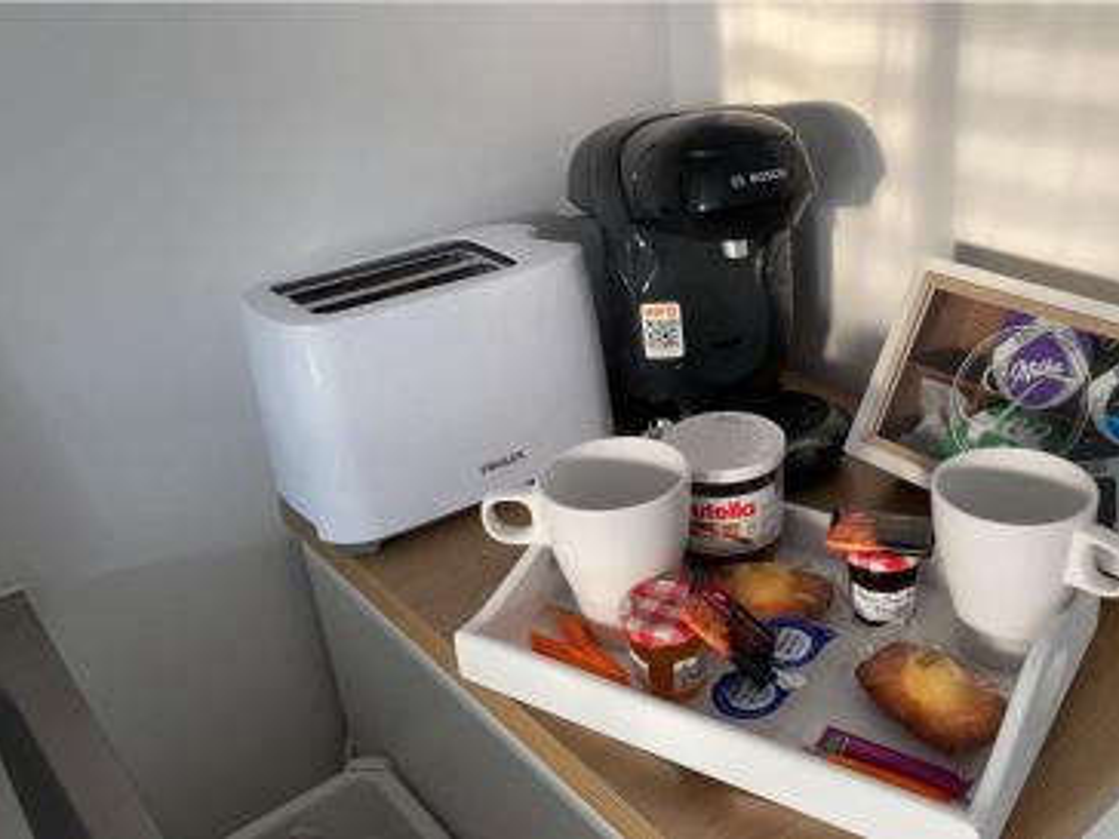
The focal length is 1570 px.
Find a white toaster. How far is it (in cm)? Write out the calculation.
Pixel: (425, 379)
Endpoints: (268, 441), (591, 308)
Apparent size = √((591 - 268)² + (441 - 308)²) = 349 px
Actual size ≈ 22.9 cm
Depth = focal length × actual size / apparent size = 1570 × 22.9 / 349 = 103.0 cm
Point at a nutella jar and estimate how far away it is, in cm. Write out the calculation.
Pixel: (733, 487)
Endpoints: (727, 413), (736, 560)
Apparent size = √((736 - 727)² + (560 - 413)²) = 147 px
Actual size ≈ 9.1 cm
Depth = focal length × actual size / apparent size = 1570 × 9.1 / 147 = 97.2 cm
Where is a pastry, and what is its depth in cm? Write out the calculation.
Pixel: (933, 696)
Endpoints: (862, 662), (997, 729)
Apparent size = √((997 - 862)² + (729 - 662)²) = 151 px
Actual size ≈ 8.3 cm
Depth = focal length × actual size / apparent size = 1570 × 8.3 / 151 = 86.3 cm
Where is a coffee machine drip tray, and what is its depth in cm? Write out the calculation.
Pixel: (803, 431)
Endpoints: (770, 394), (834, 465)
Apparent size = √((834 - 770)² + (465 - 394)²) = 96 px
Actual size ≈ 6.7 cm
Depth = focal length × actual size / apparent size = 1570 × 6.7 / 96 = 109.6 cm
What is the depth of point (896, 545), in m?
0.907
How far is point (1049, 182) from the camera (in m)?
1.041
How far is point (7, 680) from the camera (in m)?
1.004
